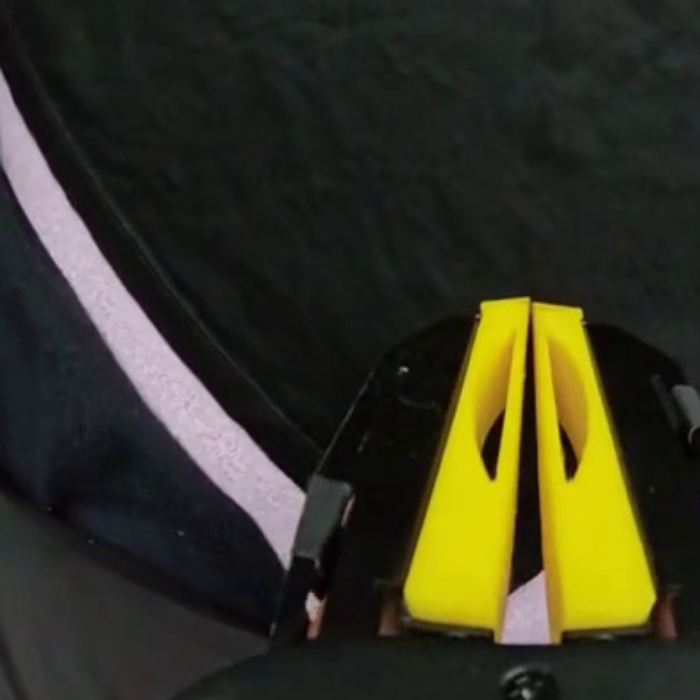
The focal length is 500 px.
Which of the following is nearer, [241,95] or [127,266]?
[241,95]

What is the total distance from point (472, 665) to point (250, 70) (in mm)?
234

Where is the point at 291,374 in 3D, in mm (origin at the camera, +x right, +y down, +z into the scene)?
(-28, 11, 240)

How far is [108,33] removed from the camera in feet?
0.781

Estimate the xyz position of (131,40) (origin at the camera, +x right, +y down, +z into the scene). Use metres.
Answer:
(-0.129, -0.155, 0.233)

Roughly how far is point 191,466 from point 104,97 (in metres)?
0.203

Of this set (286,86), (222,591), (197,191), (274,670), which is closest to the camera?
(274,670)

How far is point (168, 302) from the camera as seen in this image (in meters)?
0.259

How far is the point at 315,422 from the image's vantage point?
24.3 centimetres

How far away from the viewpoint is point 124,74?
239mm

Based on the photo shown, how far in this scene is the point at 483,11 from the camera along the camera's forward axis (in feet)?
0.538

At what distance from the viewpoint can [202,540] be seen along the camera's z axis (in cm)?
28.9

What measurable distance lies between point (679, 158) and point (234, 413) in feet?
0.777

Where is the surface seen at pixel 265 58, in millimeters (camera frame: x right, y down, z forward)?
(-46, -127, 205)

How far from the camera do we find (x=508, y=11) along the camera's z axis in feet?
0.526

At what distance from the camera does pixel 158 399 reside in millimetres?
282

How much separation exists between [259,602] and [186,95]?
0.280 metres

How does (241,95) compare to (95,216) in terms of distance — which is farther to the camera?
(95,216)

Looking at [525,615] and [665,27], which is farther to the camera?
[525,615]

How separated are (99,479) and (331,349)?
17.7cm

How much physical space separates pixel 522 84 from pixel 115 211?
0.216 meters

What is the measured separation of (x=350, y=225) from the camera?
209mm

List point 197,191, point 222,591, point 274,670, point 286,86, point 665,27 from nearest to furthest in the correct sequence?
point 274,670, point 665,27, point 286,86, point 197,191, point 222,591
